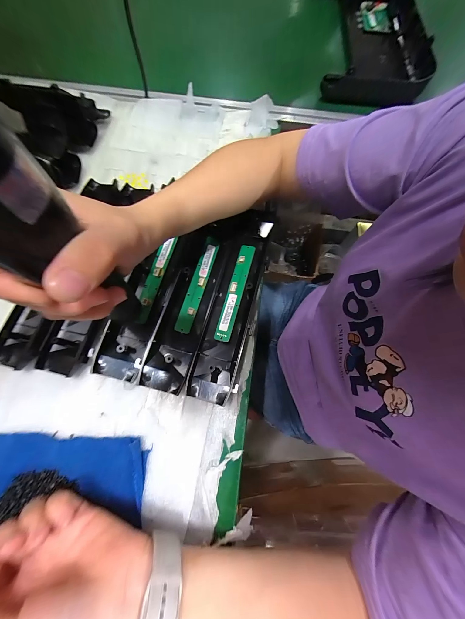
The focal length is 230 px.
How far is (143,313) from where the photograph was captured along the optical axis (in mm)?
284

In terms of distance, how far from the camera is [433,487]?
0.182 metres

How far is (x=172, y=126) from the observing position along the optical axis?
0.398 m

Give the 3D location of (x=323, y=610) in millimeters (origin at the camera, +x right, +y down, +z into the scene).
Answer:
(78, 258, 196)

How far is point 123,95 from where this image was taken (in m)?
0.432

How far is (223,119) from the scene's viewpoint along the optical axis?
1.341 feet

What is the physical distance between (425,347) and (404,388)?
4.4 cm

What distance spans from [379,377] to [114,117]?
562mm

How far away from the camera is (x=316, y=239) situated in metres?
1.035

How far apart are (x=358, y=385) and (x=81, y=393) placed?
1.013 ft

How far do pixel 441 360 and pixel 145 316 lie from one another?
29.2 centimetres

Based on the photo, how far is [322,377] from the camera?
13.24 inches

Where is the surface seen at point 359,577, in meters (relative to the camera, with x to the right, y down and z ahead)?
(0.114, 0.242, 0.205)

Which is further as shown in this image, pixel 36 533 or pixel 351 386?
pixel 351 386

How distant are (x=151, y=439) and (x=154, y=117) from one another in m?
0.505

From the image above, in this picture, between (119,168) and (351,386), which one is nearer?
(351,386)

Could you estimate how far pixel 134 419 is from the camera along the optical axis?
0.252 meters

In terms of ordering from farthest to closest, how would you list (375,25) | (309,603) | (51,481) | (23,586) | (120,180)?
(375,25) > (120,180) > (51,481) > (309,603) > (23,586)

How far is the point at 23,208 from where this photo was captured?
3.17 inches

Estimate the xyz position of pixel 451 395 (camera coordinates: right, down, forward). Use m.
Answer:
(0.164, 0.064, 0.170)

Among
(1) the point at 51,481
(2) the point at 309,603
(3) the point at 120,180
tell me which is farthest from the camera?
(3) the point at 120,180

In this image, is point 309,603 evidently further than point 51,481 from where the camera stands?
No

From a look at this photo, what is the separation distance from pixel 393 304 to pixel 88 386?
0.333m
